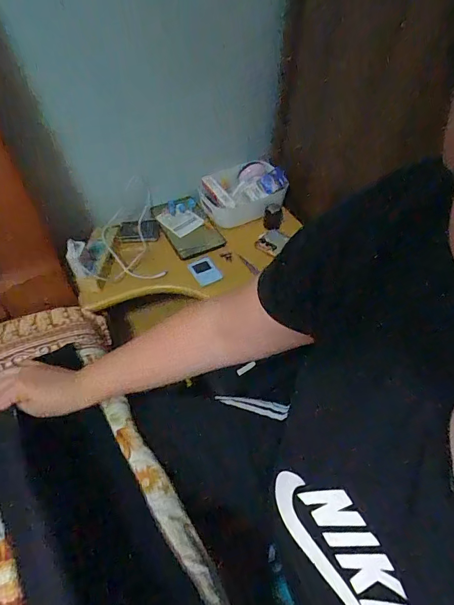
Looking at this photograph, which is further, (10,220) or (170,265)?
(170,265)

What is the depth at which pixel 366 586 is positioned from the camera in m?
0.251

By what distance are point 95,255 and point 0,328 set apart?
232mm

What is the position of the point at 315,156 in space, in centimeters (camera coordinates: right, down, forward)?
(21.2, -35.0, 92.6)

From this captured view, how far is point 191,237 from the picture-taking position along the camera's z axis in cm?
93.7

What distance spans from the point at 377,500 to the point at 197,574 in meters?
0.377

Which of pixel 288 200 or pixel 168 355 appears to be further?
pixel 288 200

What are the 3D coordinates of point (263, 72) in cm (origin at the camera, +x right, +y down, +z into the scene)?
(8.1, -51.0, 86.1)

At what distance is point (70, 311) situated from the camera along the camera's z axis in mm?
763

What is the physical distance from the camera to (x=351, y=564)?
260 millimetres

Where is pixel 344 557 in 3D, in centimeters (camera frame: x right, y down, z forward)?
(7.9, 17.3, 26.3)

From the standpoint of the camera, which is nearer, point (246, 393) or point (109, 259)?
point (246, 393)

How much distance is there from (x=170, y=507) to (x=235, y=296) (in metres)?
0.336

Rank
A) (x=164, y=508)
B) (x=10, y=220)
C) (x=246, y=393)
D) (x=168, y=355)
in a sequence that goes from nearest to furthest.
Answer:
(x=168, y=355) → (x=164, y=508) → (x=246, y=393) → (x=10, y=220)

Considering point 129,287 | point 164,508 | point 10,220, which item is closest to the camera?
point 164,508

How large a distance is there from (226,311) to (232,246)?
524mm

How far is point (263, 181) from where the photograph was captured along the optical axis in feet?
3.114

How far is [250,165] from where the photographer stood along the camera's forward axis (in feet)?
3.285

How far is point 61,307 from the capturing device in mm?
762

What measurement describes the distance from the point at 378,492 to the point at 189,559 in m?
0.381

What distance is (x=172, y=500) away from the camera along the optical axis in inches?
22.25

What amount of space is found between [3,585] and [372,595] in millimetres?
467

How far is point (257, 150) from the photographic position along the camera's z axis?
1030 mm
